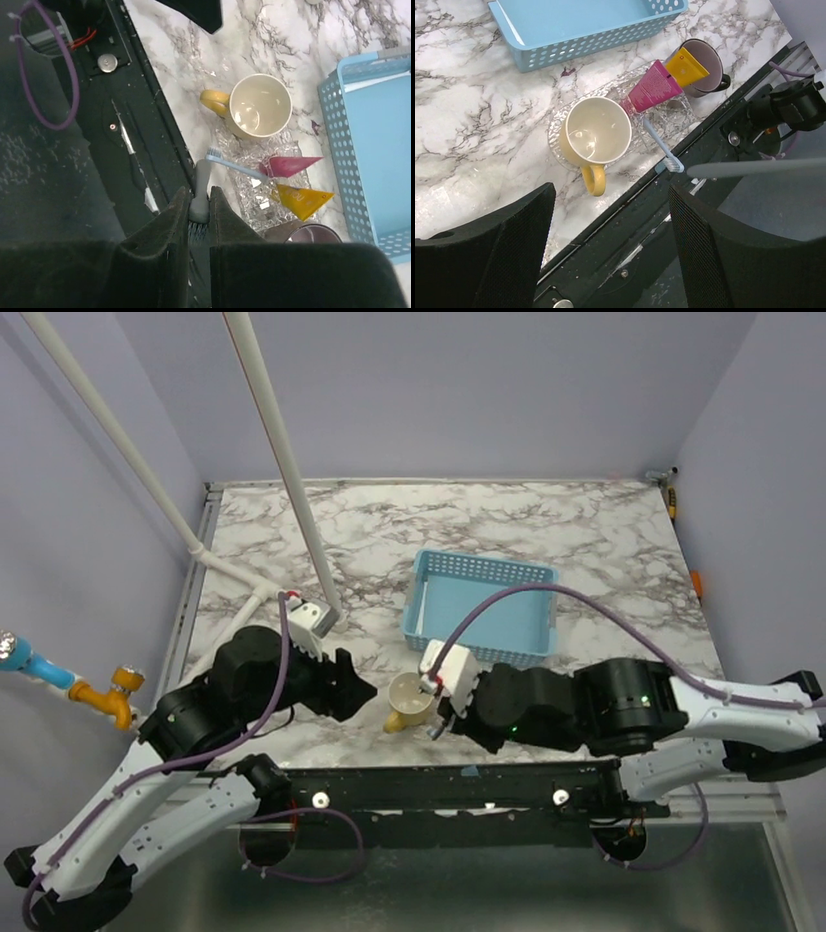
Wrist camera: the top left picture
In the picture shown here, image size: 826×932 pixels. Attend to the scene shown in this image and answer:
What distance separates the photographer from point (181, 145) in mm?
448

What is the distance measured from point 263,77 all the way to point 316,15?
0.702 feet

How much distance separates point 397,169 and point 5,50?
660mm

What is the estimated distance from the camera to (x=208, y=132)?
0.448m

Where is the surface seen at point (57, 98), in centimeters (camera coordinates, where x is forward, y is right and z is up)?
(43.3, -22.8, 8.6)

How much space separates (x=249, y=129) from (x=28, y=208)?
0.361 metres

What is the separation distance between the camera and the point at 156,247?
0.242 ft

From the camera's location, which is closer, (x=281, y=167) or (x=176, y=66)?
(x=281, y=167)

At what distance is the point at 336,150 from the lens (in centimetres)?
43.2

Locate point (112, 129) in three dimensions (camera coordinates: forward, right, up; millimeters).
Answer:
(434, -144, 37)

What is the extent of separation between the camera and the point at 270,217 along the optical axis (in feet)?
1.299

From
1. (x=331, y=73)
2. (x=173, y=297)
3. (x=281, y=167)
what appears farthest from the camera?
(x=331, y=73)

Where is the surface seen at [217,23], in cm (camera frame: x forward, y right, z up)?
(18.9, 0.8, 8.9)

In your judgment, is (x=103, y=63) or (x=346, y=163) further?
(x=103, y=63)

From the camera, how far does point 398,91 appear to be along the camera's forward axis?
0.465m

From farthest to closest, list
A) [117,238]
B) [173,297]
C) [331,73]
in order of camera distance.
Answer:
[117,238], [331,73], [173,297]

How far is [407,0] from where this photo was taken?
0.477m

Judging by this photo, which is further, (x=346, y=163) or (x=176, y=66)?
(x=176, y=66)

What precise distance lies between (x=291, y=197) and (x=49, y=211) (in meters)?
0.358

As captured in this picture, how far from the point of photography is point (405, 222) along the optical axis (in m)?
0.455

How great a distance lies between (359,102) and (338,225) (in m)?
0.212

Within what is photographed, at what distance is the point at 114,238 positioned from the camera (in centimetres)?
43.1

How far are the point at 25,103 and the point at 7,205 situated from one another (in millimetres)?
159
